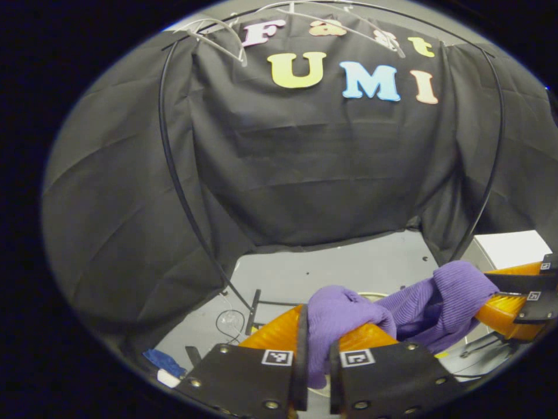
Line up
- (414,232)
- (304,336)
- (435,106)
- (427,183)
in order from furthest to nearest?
1. (414,232)
2. (427,183)
3. (435,106)
4. (304,336)

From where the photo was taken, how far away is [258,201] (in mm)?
1171

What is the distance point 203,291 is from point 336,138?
4.560 ft

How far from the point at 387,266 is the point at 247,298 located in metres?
0.98

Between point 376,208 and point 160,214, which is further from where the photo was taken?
point 376,208

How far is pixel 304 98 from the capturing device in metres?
0.78

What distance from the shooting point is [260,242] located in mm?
1415

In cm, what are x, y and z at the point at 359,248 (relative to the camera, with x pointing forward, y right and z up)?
(125.2, 58.7, -32.9)

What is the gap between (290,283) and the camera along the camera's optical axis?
45.58 inches

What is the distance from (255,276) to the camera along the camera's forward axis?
1272mm

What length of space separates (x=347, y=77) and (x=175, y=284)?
166.4cm

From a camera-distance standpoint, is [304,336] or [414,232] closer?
[304,336]

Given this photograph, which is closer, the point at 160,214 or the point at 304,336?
the point at 304,336

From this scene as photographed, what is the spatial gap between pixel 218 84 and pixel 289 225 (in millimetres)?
1131

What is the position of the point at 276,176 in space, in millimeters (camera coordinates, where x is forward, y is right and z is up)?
(1059, -15, 214)

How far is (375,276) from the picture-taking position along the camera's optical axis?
101.3 cm

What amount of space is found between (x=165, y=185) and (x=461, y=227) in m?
1.82

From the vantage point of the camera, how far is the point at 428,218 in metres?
1.07

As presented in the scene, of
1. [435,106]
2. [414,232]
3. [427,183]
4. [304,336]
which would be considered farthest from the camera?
[414,232]

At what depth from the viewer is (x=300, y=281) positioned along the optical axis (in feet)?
3.77

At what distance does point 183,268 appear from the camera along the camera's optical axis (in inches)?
39.70

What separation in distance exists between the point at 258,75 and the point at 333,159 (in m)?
0.69

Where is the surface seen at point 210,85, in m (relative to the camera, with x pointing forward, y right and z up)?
(0.773, -0.435, 0.782)
